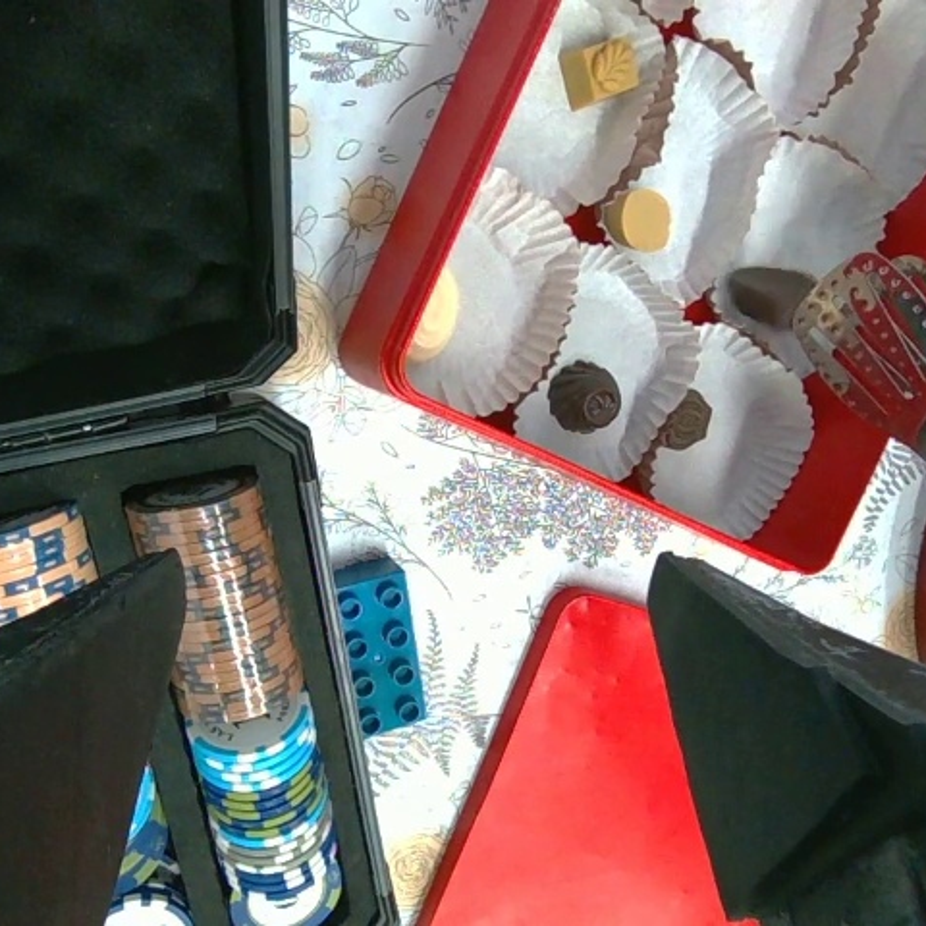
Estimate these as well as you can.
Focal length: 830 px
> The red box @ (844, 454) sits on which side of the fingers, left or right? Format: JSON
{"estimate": "right"}
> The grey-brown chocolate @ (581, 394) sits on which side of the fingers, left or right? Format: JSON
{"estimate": "right"}
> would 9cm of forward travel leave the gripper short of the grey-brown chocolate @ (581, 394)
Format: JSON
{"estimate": true}
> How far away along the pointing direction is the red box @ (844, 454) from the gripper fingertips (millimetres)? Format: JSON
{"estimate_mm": 141}
